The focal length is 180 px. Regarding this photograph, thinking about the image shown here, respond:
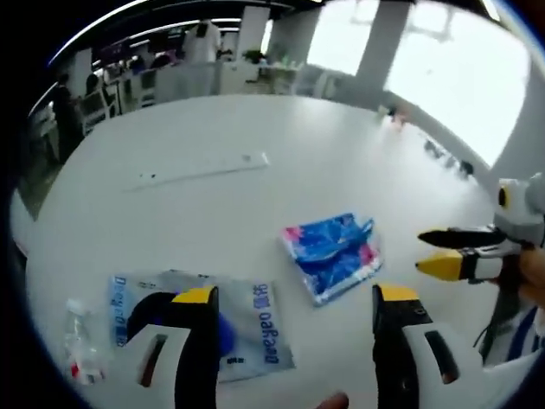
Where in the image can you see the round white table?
[255, 110]

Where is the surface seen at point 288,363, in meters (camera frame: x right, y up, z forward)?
(0.011, -0.150, 0.125)

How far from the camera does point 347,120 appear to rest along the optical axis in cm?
67.8

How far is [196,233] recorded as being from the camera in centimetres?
24.1

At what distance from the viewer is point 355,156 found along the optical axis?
452mm

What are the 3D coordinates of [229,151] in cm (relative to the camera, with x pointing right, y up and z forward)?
(-9.5, 11.6, 38.7)

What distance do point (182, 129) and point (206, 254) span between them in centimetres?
40.2

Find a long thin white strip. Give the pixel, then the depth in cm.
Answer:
(199, 169), 33.6 cm

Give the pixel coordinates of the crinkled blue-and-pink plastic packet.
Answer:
(331, 254)

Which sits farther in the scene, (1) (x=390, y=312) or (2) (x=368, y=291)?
(2) (x=368, y=291)

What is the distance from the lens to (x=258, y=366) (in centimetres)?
13.0

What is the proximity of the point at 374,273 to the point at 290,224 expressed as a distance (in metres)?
0.147

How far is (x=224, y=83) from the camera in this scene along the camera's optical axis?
2.287 meters

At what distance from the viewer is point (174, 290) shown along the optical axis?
0.171 meters

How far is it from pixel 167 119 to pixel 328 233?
607 millimetres

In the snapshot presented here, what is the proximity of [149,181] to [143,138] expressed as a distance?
23.0 centimetres

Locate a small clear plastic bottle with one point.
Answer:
(80, 350)

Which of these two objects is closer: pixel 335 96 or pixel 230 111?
pixel 230 111

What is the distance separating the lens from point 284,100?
738 millimetres

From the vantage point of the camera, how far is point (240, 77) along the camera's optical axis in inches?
92.77
